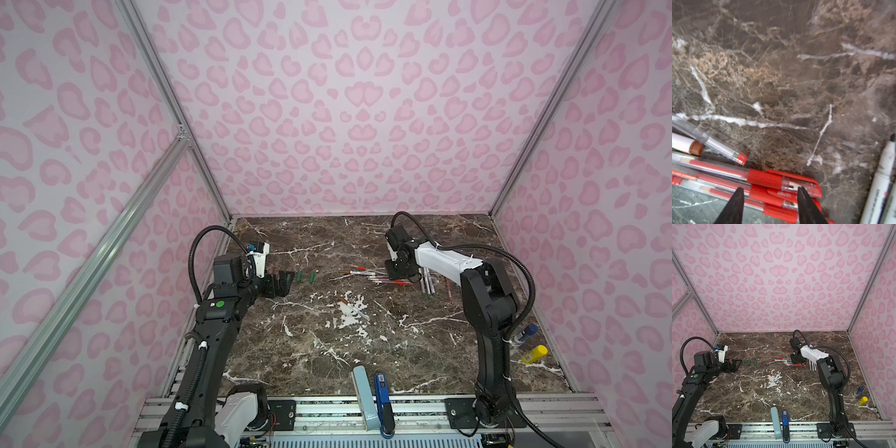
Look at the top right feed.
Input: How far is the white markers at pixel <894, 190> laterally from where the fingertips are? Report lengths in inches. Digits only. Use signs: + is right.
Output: +4.4
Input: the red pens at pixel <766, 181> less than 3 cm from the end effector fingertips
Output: Yes.
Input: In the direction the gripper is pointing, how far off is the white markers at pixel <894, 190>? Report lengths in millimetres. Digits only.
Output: 7
